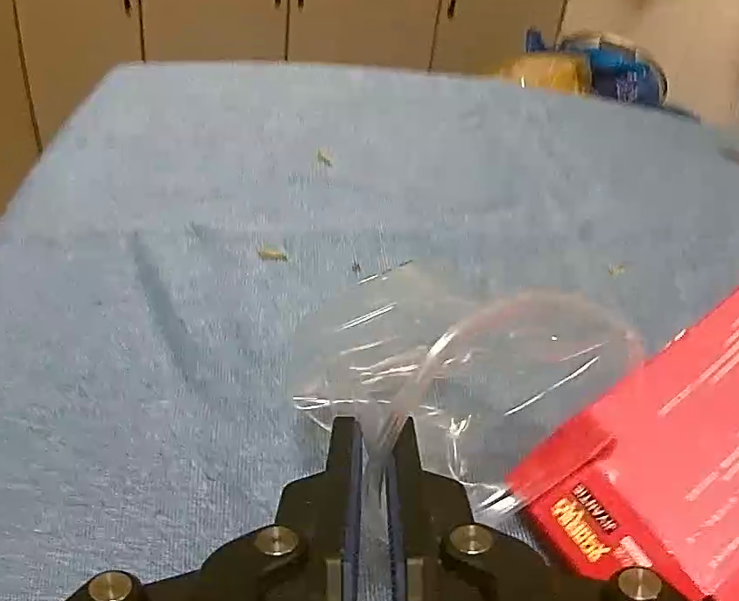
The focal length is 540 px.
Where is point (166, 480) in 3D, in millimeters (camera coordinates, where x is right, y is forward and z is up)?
(-62, 150, -55)

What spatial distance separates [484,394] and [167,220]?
16.2 cm

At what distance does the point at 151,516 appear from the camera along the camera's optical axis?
5.54 inches

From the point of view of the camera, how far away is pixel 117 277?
8.22 inches

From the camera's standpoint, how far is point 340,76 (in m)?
0.383

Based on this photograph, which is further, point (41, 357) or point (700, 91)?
point (700, 91)

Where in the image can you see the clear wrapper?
(465, 358)

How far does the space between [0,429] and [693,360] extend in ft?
0.771

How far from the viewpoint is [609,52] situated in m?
0.755

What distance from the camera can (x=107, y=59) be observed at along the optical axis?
115.2 centimetres

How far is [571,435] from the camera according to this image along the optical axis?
0.149m

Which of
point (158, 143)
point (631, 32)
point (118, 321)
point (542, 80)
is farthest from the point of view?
point (631, 32)

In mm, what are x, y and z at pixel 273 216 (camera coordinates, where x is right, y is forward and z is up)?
(-45, 250, 39)

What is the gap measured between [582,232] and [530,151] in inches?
3.45

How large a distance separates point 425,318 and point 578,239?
11.3 cm

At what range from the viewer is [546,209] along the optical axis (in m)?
0.286

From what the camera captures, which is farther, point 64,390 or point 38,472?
point 64,390

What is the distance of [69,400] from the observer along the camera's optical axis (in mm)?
163
